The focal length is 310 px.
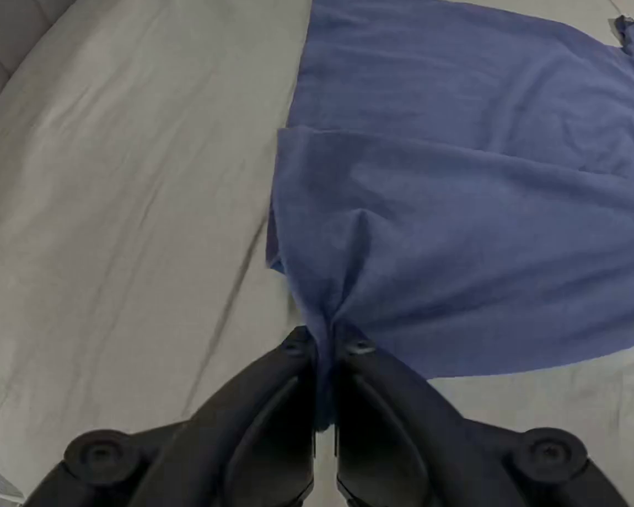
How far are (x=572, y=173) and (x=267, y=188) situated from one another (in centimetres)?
22.0

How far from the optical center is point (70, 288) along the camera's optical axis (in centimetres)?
18.2

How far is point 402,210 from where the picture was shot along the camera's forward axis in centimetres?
17.9

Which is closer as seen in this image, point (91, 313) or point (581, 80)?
point (91, 313)

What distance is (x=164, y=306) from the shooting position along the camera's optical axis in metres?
0.17

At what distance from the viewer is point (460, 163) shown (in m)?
0.19

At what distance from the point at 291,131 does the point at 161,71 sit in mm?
162

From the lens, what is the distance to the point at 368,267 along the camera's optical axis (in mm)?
167

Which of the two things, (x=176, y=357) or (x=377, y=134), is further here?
(x=377, y=134)

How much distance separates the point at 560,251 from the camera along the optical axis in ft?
0.54

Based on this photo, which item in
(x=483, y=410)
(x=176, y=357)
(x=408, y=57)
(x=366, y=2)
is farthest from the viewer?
(x=366, y=2)

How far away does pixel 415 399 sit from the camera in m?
0.07

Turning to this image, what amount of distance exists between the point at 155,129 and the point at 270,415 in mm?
232

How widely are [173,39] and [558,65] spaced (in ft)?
1.34

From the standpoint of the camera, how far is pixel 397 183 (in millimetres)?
186

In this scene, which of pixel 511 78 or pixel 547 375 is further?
pixel 511 78

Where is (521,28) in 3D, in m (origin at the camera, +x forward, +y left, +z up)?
(0.234, -0.229, 0.238)

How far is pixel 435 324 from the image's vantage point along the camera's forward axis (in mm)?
159

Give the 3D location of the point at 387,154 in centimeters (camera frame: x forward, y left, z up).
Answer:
(19.4, -4.7, 6.4)

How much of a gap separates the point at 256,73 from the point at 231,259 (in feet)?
0.52

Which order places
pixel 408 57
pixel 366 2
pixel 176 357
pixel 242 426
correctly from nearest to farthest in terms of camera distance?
pixel 242 426
pixel 176 357
pixel 408 57
pixel 366 2

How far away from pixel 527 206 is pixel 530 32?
0.777 feet

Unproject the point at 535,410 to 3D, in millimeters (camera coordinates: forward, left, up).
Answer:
(140, -123, -97)
